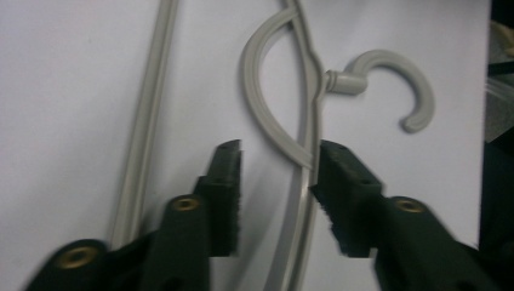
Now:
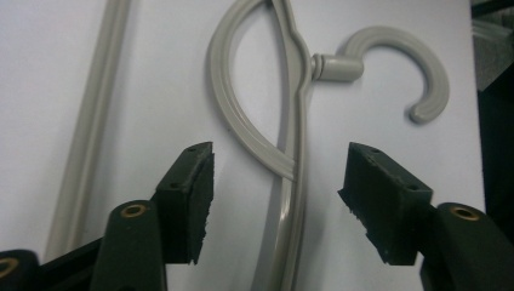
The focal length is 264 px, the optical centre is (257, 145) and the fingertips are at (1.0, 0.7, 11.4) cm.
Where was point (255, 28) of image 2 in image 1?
[281, 44]
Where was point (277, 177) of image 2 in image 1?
[298, 167]
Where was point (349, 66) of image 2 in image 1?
[356, 81]
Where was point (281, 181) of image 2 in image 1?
[301, 170]
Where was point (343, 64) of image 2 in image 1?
[351, 80]
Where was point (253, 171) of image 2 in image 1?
[278, 161]
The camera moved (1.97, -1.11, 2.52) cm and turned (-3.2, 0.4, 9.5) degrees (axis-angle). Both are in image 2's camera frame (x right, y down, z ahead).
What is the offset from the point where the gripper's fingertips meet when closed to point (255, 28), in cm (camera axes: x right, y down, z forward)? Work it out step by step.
Same point in image 1: (281, 44)
Lens distortion: small
Without the rotation = (281, 44) rotated by (3.2, -0.4, -9.5) degrees = (261, 24)
Parallax in x = 261 - 255 = 6 px, too small to triangulate
Depth ≈ 16.0 cm
Right of the camera = (x - centre x) * depth / focal length = (255 - 257) * 16.0 / 264 = -0.1 cm
Down from the camera = (y - centre y) * depth / focal length = (28 - 145) * 16.0 / 264 = -7.1 cm
From the fingertips = (right, down, depth) - fingertips = (-0.1, -7.1, 16.0) - (1.0, 0.7, 11.4) = (-1.1, -7.8, 4.6) cm
Would closing now pinch that exact spot? no
